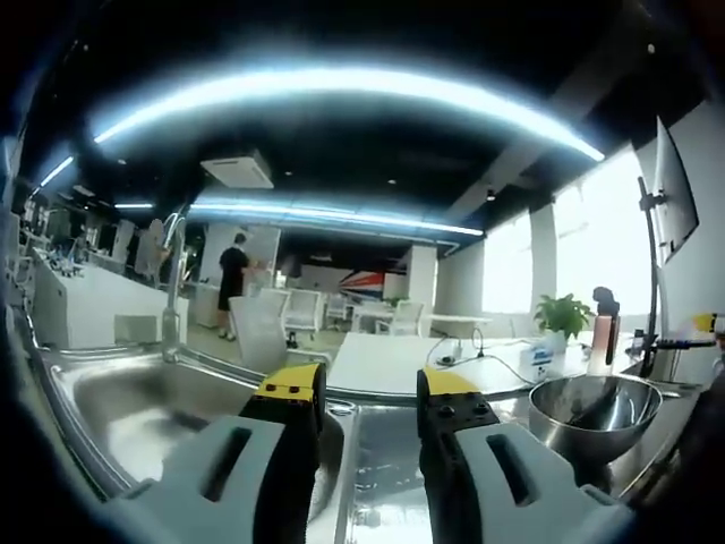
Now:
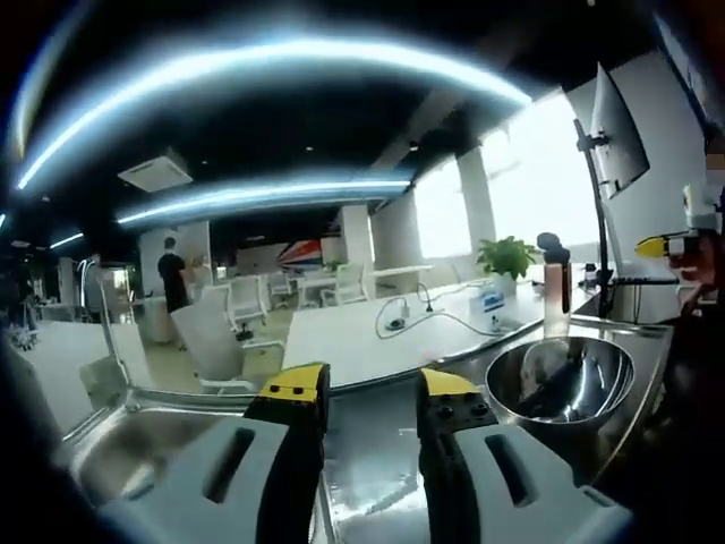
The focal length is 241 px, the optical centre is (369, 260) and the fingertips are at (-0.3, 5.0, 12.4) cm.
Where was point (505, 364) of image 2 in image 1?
[545, 393]
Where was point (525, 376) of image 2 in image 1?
[562, 402]
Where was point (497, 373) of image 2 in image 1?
[536, 401]
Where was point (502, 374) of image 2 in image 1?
[541, 402]
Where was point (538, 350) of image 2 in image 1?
[578, 382]
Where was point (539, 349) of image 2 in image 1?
[579, 382]
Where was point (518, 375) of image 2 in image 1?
[556, 403]
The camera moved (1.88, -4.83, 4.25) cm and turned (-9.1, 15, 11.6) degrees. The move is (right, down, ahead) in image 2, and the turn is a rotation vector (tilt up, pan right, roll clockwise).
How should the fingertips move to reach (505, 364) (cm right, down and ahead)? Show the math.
Same point in image 1: (545, 393)
Lens distortion: too large to triangulate
Depth by eye ≈ 26.8 cm
Right of the camera ≈ 18.6 cm
Down from the camera ≈ 14.2 cm
From the fingertips = (right, down, depth) − fingertips = (18.6, 14.2, 26.8) − (-0.3, 5.0, 12.4) = (18.9, 9.2, 14.4) cm
Is that point where the fingertips would close? no
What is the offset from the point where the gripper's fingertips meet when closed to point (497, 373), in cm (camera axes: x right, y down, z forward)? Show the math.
Same point in image 1: (536, 401)
Lens distortion: too large to triangulate
Depth by eye ≈ 25.9 cm
Right of the camera ≈ 16.9 cm
Down from the camera ≈ 14.9 cm
From the fingertips = (right, down, depth) − fingertips = (16.9, 14.9, 25.9) − (-0.3, 5.0, 12.4) = (17.2, 9.9, 13.5) cm
Is that point where the fingertips would close? no
